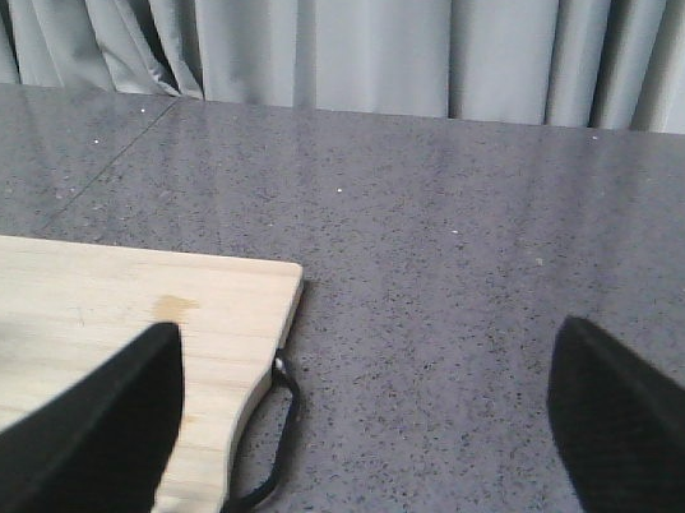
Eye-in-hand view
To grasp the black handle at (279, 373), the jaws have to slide left.
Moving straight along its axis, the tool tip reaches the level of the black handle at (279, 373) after 20.5 centimetres.
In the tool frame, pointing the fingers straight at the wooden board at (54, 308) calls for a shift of 19.8 centimetres to the left and 13.3 centimetres down.
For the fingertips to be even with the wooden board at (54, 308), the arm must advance 24.5 centimetres.
